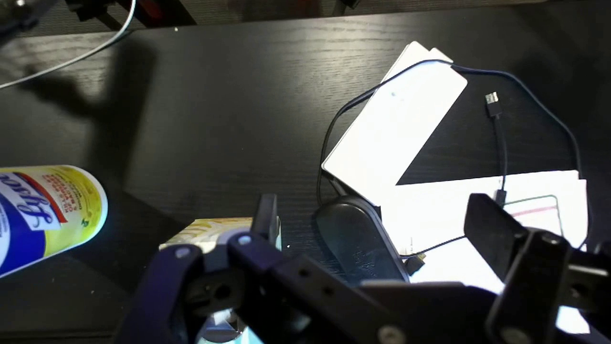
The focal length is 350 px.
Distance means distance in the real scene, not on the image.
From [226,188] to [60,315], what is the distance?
0.921ft

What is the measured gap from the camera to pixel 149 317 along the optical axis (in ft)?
0.27

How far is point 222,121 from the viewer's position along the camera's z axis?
1.548 ft

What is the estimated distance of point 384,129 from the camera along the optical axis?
0.48m

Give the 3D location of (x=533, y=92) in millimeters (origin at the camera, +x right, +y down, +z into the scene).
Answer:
(314, -111, 487)

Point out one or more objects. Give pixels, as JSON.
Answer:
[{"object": "dark cable", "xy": [487, 72]}]

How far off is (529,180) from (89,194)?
585mm

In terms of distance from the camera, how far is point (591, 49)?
488 millimetres

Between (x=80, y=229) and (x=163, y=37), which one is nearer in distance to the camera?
(x=80, y=229)

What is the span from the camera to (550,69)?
19.15 inches

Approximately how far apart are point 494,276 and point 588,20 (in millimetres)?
380

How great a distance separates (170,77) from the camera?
0.47 m

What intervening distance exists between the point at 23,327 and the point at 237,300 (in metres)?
0.53

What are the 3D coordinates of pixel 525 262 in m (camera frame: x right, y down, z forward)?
(0.061, 0.025, 0.098)

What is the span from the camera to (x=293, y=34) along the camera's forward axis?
47.0 cm

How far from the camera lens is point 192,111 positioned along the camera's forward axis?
469mm

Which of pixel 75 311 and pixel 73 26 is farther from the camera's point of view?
pixel 73 26
